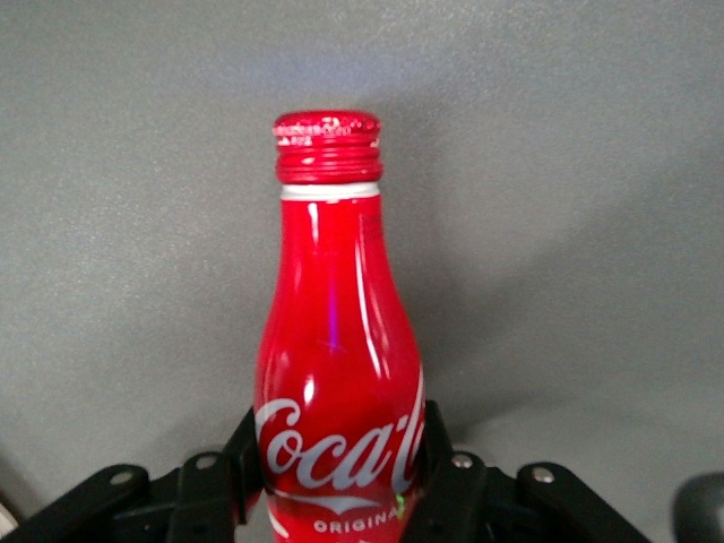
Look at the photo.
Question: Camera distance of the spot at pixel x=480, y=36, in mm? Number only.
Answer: 127

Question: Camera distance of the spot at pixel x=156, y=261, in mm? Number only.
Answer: 148

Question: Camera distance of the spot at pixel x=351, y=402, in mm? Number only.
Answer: 102

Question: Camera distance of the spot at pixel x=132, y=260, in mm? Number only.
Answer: 149

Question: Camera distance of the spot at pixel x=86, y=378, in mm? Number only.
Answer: 161

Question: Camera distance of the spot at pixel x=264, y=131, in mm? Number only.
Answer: 136

